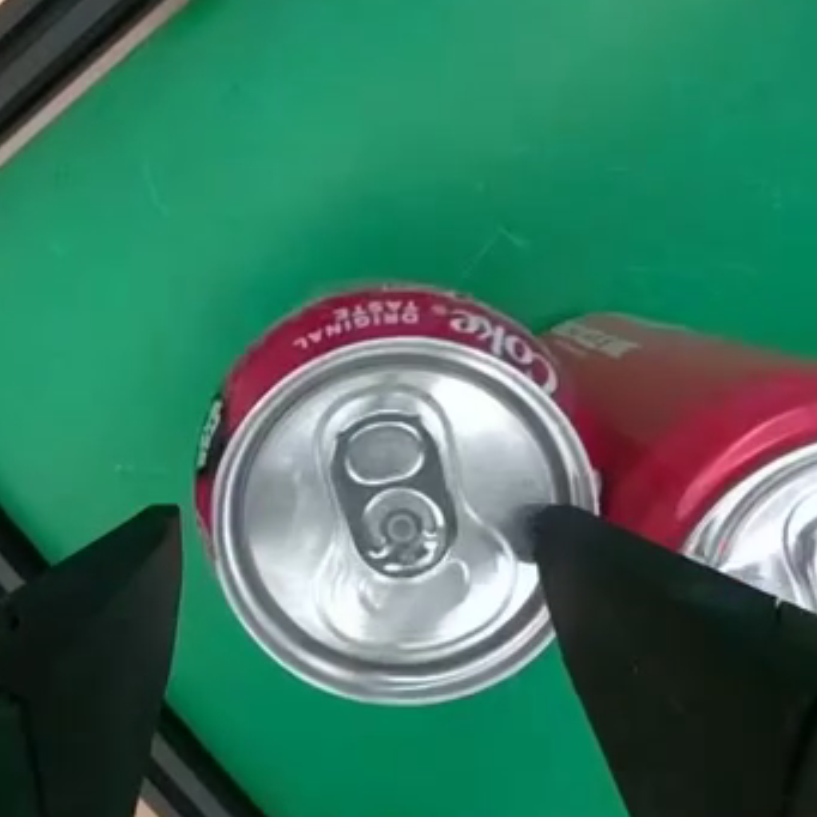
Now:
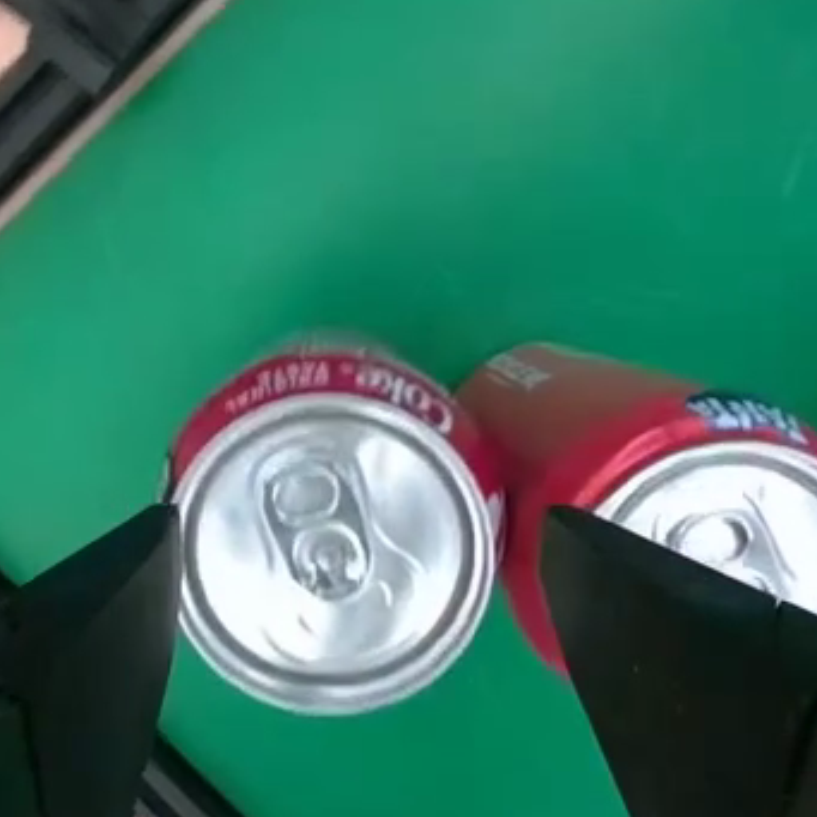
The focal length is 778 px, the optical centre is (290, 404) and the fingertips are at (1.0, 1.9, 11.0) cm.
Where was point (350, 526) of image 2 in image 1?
[431, 493]
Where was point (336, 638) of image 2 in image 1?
[403, 621]
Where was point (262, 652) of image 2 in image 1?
[316, 633]
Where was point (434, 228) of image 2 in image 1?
[498, 180]
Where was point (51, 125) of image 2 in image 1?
[92, 29]
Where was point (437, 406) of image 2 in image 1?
[540, 362]
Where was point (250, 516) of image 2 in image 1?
[314, 474]
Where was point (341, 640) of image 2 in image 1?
[408, 624]
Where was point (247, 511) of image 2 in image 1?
[312, 468]
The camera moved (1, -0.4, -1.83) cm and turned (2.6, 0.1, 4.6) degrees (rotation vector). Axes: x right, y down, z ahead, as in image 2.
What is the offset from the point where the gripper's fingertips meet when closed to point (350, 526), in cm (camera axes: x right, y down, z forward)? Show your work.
Match in image 1: (431, 493)
Lens distortion: small
Corrected for the turn = (431, 493) rotated by (-2.6, -0.1, -4.6) degrees = (439, 517)
Shift in x = 439 − 350 = 89 px
Pixels from centre = 439 − 290 = 149 px
Depth = (focal length × move right − pixels from centre × move ahead) / shift = (778 × 1 − 149 × (-1.83)) / 89 = (778 − (-272.67)) / 89 = 1050.67 / 89 = 11.8 cm
Right of the camera = (x − centre x) × depth / focal length = (350 − 290) × 11.8 / 778 = 0.9 cm
Down from the camera = (y − centre y) × depth / focal length = (526 − 404) × 11.8 / 778 = 1.9 cm
Offset = (right, down, depth) − fingertips = (0.9, 1.9, 11.8) − (1.0, 1.9, 11.0) = (-0.1, 0.0, 0.8) cm
Between the fingers? maybe
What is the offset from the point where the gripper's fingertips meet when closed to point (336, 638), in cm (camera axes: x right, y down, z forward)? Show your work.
Match in image 1: (403, 621)
Lens distortion: small
Corrected for the turn = (403, 621) rotated by (-2.6, -0.1, -4.6) degrees = (422, 650)
Shift in x = 422 − 336 = 86 px
Pixels from centre = 422 − 290 = 132 px
Depth = (focal length × move right − pixels from centre × move ahead) / shift = (778 × 1 − 132 × (-1.83)) / 86 = (778 − (-241.56)) / 86 = 1019.56 / 86 = 11.9 cm
Right of the camera = (x − centre x) × depth / focal length = (336 − 290) × 11.9 / 778 = 0.7 cm
Down from the camera = (y − centre y) × depth / focal length = (638 − 404) × 11.9 / 778 = 3.6 cm
Offset = (right, down, depth) − fingertips = (0.7, 3.6, 11.9) − (1.0, 1.9, 11.0) = (-0.3, 1.7, 0.9) cm
Between the fingers? no
